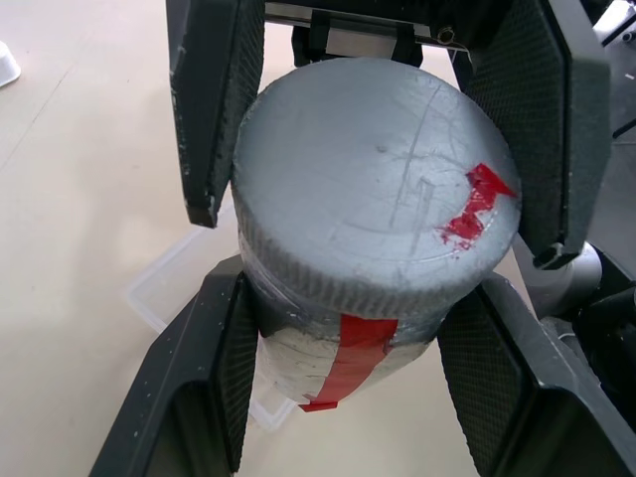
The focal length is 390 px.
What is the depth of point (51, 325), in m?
0.213
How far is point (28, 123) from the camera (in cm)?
30.6
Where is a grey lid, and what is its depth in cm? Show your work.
Position in the image: (359, 149)
Endpoints: (234, 188), (519, 188)
Size in the image = 519 − 234 = 285 px
Physical size ≈ 4.4 cm
Depth = focal length × physical size / size in the image = 390 × 4.4 / 285 = 6.0 cm
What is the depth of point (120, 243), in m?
0.246
